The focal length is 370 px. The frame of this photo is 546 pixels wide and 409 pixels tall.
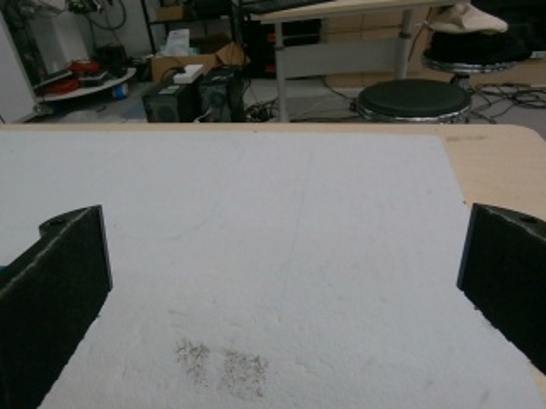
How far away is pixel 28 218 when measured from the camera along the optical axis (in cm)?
31.4

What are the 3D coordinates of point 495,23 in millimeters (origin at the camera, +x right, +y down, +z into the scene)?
(790, -649, 1376)

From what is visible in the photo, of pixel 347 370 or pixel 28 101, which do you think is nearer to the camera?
pixel 347 370

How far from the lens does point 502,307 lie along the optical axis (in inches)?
3.36

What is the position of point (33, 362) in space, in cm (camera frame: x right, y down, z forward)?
(-4.0, 2.7, 5.9)

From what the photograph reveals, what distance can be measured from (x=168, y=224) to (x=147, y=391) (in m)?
0.142

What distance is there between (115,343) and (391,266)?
17.5 centimetres

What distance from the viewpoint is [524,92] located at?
2316mm

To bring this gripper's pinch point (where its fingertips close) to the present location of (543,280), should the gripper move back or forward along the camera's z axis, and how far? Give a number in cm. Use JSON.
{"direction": "back", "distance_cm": 3.7}

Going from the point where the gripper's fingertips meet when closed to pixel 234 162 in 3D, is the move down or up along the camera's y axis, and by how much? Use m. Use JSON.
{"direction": "up", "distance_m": 0.049}

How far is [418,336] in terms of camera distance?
7.92 inches

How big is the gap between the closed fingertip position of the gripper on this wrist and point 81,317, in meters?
0.058

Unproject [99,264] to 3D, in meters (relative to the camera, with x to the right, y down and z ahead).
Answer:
(-0.040, 0.014, 0.084)

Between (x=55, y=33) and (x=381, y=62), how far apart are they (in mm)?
2326

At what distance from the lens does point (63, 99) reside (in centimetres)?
276.7

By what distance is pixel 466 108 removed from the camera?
42.79 inches

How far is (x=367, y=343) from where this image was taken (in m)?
0.199

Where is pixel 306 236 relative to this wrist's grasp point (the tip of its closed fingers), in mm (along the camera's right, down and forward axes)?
(24, 17, 162)

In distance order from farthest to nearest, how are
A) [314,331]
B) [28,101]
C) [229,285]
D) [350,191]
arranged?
[28,101], [350,191], [229,285], [314,331]

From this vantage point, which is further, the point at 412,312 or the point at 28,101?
the point at 28,101

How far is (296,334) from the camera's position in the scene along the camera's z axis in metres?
0.205

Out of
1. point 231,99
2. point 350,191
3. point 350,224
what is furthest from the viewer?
point 231,99

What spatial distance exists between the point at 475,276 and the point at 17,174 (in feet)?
1.471

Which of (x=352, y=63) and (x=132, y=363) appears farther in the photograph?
(x=352, y=63)

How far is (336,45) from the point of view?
1845mm

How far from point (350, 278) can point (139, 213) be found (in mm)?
183

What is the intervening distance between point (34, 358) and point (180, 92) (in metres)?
1.683
